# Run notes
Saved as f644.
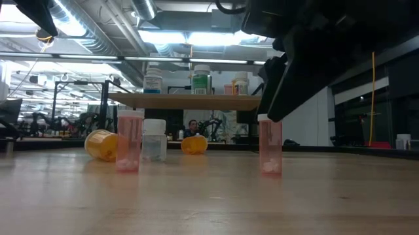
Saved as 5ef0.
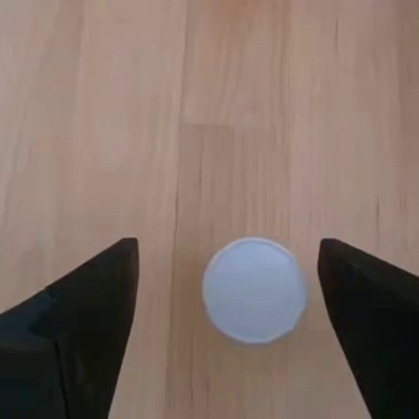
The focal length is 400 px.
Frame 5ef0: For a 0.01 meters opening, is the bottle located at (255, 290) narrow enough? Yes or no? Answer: no
